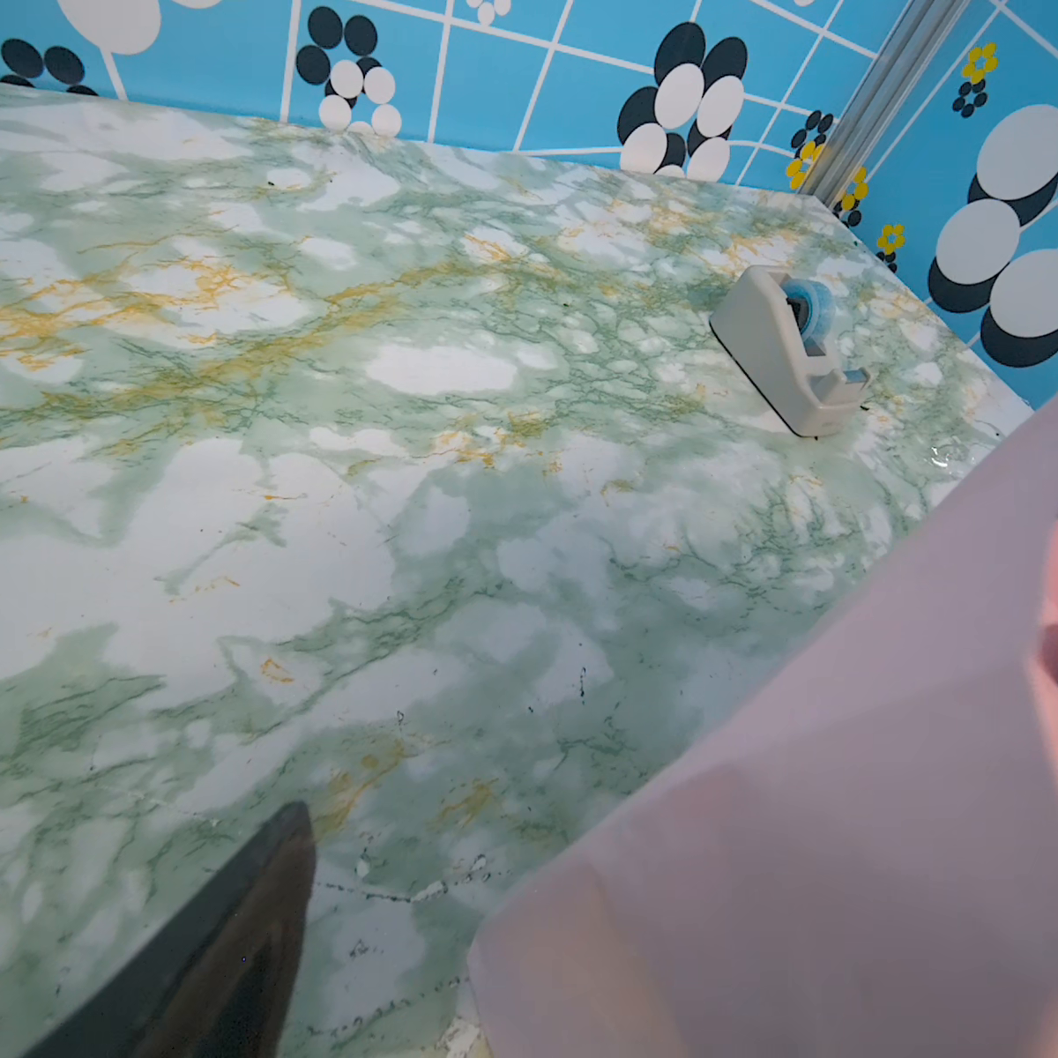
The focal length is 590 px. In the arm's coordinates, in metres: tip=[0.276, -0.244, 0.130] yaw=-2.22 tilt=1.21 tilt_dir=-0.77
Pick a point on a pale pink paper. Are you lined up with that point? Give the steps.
Pale pink paper: at (890, 887)
Going straight down, the gripper lands at: (415, 937)
Gap right in the picture: about 0.039 m
Gap up in the picture: about -0.010 m, after correcting for the viewing angle (in raw pixels, the point is above the landing spot)
Picture right, in the arm's axes = (cos(yaw), sin(yaw)) = (cos(-2.22), sin(-2.22)) = (-0.605, -0.797)
Picture up, in the arm's axes = (-sin(yaw), cos(yaw)) = (0.797, -0.605)
Move = gap right * picture right + gap up * picture up = 0.039 * (-0.605, -0.797) + (-0.010) * (0.797, -0.605) = (-0.032, -0.025) m
Goal = tip + move = (0.276, -0.244) + (-0.032, -0.025) = (0.244, -0.269) m
Distance to move = sqrt((-0.032)^2 + (-0.025)^2) = 0.041 m
Lined up (within 0.02 m)? 0.041 >= 0.02, so no
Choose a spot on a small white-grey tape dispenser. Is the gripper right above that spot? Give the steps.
Small white-grey tape dispenser: at (773, 321)
Going straight down, the gripper lands at: (415, 937)
Gap right in the picture: about 0.190 m
Gap up in the picture: about 0.320 m
Picture right, in the arm's axes = (cos(yaw), sin(yaw)) = (cos(-2.22), sin(-2.22)) = (-0.605, -0.797)
Picture up, in the arm's axes = (-sin(yaw), cos(yaw)) = (0.797, -0.605)
Move = gap right * picture right + gap up * picture up = 0.190 * (-0.605, -0.797) + 0.320 * (0.797, -0.605) = (0.140, -0.345) m
Goal = tip + move = (0.276, -0.244) + (0.140, -0.345) = (0.416, -0.589) m
Distance to move = sqrt(0.140^2 + (-0.345)^2) = 0.372 m
Lined up (within 0.02 m)? 0.372 >= 0.02, so no
